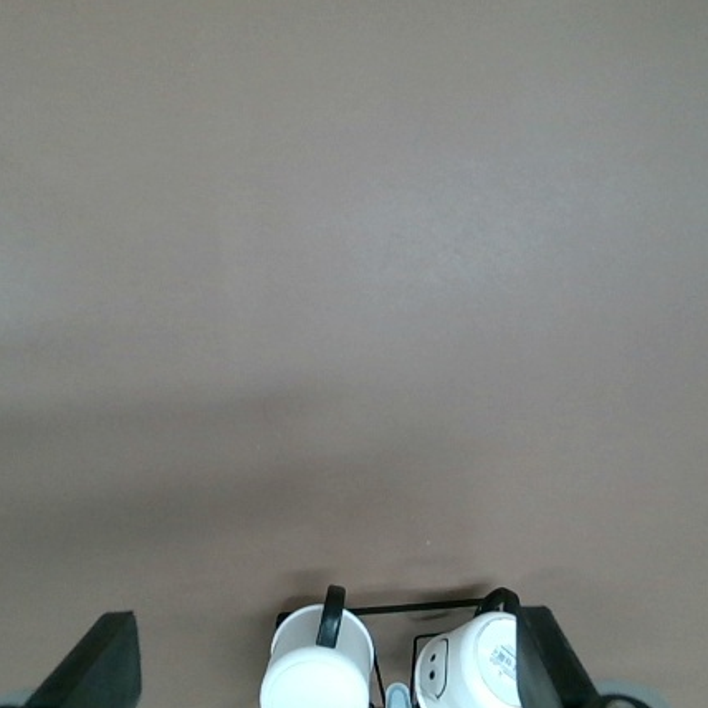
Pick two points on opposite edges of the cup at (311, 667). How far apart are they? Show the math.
Actual size ≈ 8.4 cm
Edge pixels: (268, 663), (370, 674)
Size in pixels = √((370 - 268)² + (674 - 663)²) = 103 px
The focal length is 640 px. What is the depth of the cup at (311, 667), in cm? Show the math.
Depth = focal length · actual size / size in pixels = 640 · 8.4 / 103 = 52.2 cm
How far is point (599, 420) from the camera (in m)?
0.623
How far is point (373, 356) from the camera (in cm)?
61.2
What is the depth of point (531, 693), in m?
0.134
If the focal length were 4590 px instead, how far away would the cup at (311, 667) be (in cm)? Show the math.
Depth = focal length · actual size / size in pixels = 4590 · 8.4 / 103 = 374.3 cm
